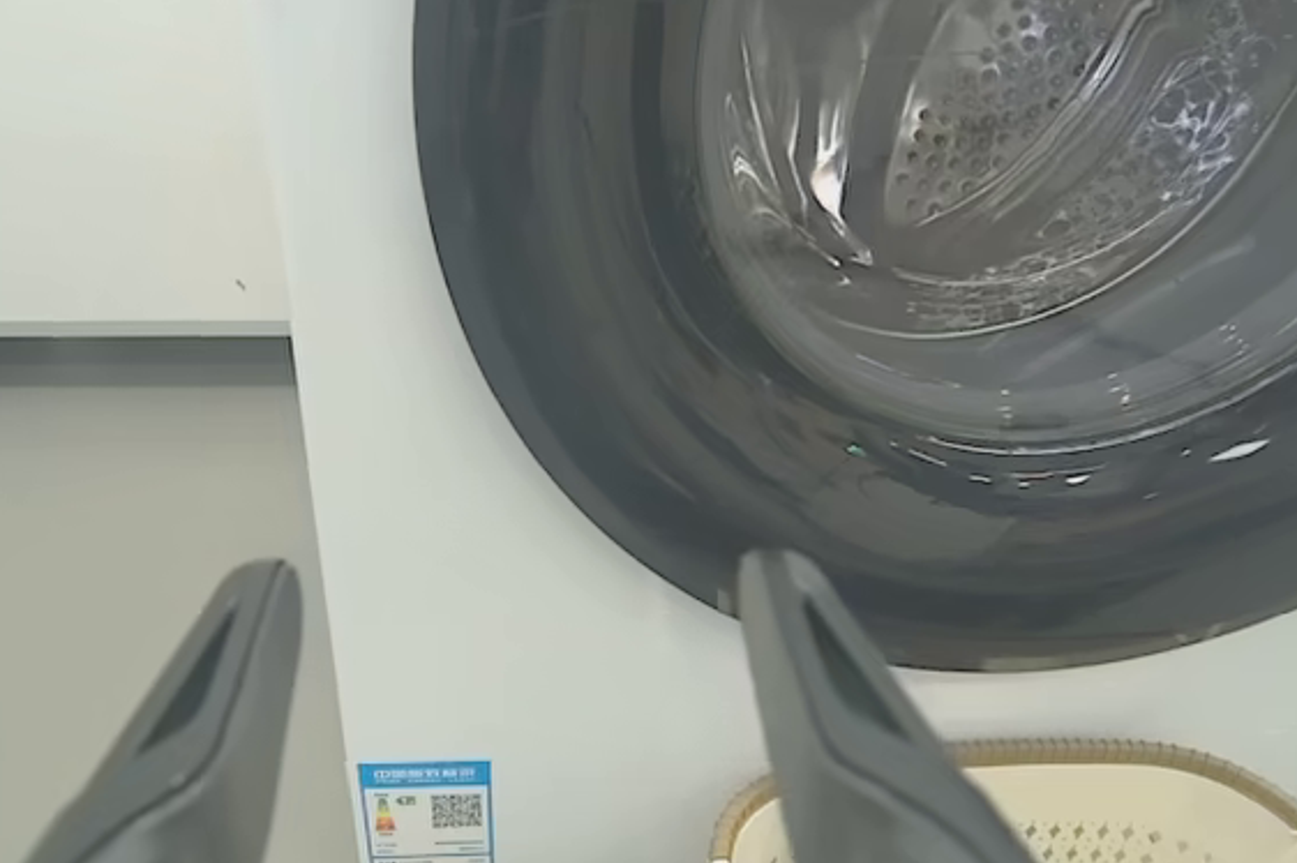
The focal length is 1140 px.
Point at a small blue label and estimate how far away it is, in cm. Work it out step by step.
Location: (430, 799)
Edge pixels: (362, 833), (489, 829)
Apparent size = sqrt((489 - 362)^2 + (833 - 829)^2) = 127 px
Actual size ≈ 6.4 cm
Depth = focal length * actual size / apparent size = 1140 * 6.4 / 127 = 57.4 cm
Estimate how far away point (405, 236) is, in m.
0.405
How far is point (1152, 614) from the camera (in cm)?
45.9
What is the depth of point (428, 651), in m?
0.510
